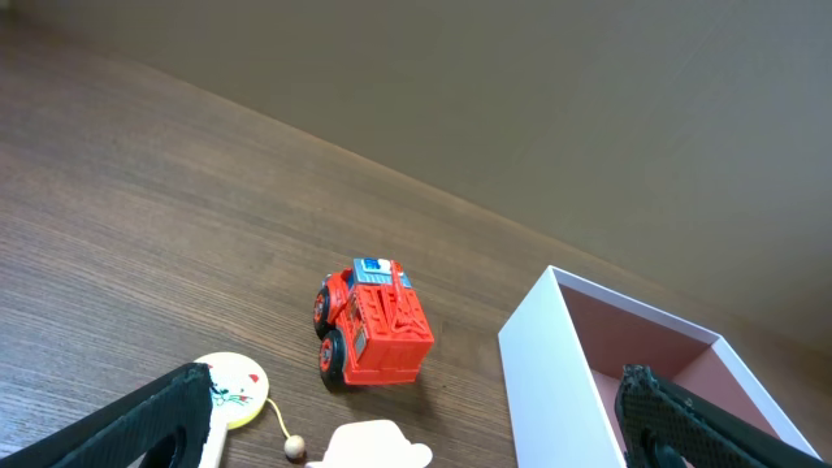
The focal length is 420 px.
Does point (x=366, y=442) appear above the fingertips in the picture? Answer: No.
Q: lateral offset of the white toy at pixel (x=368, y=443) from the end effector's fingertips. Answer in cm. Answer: 2.5 centimeters left.
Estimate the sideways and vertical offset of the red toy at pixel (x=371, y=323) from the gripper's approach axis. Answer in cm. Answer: To line the gripper up with the red toy at pixel (x=371, y=323) in its own frame, it should move 2.8 centimeters left and 8.9 centimeters down.
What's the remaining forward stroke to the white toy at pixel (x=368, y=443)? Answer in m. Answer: Estimated 0.079 meters.
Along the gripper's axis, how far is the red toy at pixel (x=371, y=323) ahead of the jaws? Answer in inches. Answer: The red toy at pixel (x=371, y=323) is 5.4 inches ahead.
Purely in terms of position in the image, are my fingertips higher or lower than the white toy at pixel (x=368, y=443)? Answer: In the image, the fingertips appear higher than the white toy at pixel (x=368, y=443).
